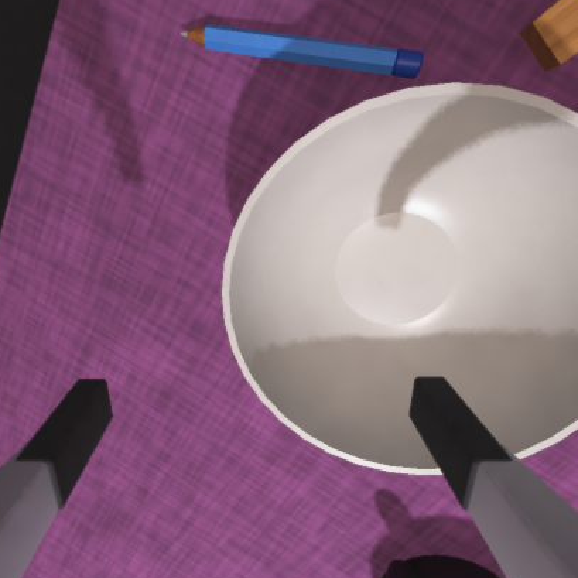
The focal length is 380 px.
Query: What's the z-distance of point (88, 126) from the camera (m)? Tell me briefly.
Result: The depth is 0.197 metres.
Query: Let me know the depth of the bowl at pixel (440, 272). (in m) Tell me briefly.
Result: Roughly 0.196 metres from the viewpoint.
Query: Need to know if point (82, 170) is further from the camera than the pencil at pixel (308, 50). Reply YES or NO.
Result: YES.
Query: Which sits in front relative to the camera, point (177, 484) or point (339, 218)? Tell me briefly.
Result: Point (339, 218) is in front.
Query: Distance from point (95, 4) to the pencil at pixel (308, 50) (m)? Tell me briefly.
Result: Looks like 0.112 metres.
